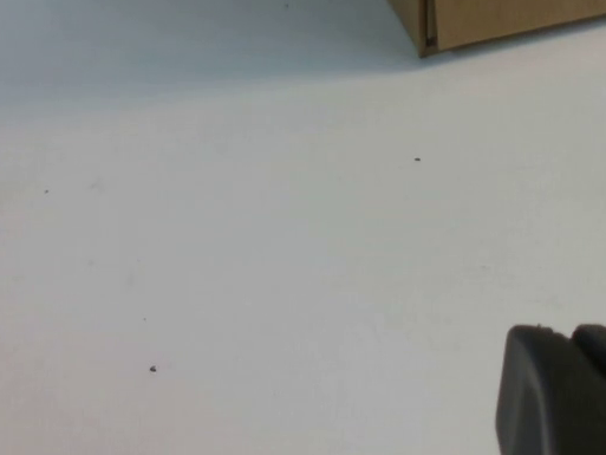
pixel x=47, y=28 depth ... 58.3 centimeters
distant one of pixel x=69, y=31, pixel x=258, y=356 ... pixel x=69, y=31
which nearer pixel x=115, y=434 vs pixel x=379, y=182 ... pixel x=115, y=434
sensor-to-pixel x=118, y=377 distance ... 29.8 centimeters
depth reading for pixel x=573, y=212 ... 32.3 centimeters
